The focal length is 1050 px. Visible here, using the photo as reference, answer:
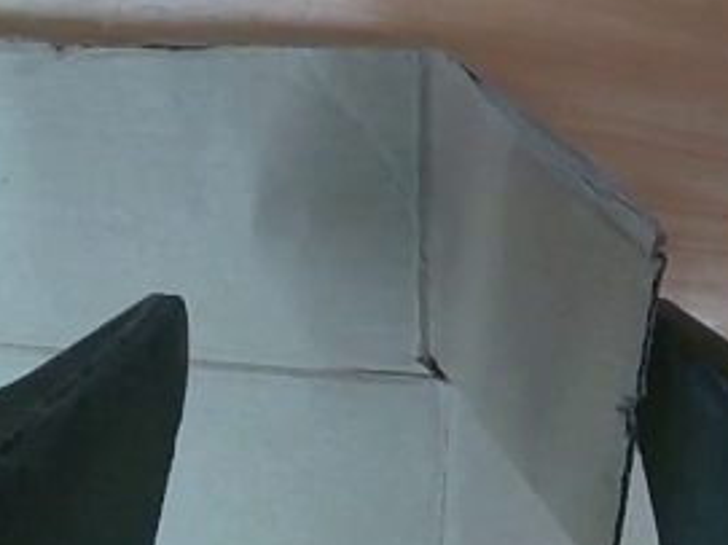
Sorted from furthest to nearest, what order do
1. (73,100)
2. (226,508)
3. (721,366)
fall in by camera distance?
(226,508)
(73,100)
(721,366)

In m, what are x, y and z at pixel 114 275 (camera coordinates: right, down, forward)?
(-0.044, 0.000, 0.186)

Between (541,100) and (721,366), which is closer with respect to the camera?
(721,366)

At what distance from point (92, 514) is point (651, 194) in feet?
0.32

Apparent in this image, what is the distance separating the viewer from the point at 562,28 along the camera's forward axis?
0.510 feet

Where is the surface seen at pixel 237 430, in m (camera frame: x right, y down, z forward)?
(-0.023, 0.029, 0.197)

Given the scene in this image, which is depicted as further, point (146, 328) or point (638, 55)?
point (638, 55)

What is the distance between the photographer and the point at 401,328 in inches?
7.17

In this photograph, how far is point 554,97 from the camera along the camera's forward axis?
0.526ft

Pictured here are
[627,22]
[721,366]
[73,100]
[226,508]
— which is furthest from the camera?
[226,508]

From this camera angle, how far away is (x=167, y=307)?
144mm

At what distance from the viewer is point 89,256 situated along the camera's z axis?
0.609 feet

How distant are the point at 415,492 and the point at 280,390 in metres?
0.03

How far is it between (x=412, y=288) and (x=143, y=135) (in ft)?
0.17

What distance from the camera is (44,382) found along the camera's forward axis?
0.12 metres

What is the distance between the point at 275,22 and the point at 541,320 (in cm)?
6.2

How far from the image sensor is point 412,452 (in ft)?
0.63

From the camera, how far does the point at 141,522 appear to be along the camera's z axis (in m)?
0.13

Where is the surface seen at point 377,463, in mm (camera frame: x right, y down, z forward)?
(3, 35, 195)

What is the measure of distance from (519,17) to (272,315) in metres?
0.07

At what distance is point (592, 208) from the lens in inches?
5.24

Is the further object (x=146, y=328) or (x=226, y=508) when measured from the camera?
(x=226, y=508)

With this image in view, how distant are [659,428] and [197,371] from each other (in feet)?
0.30
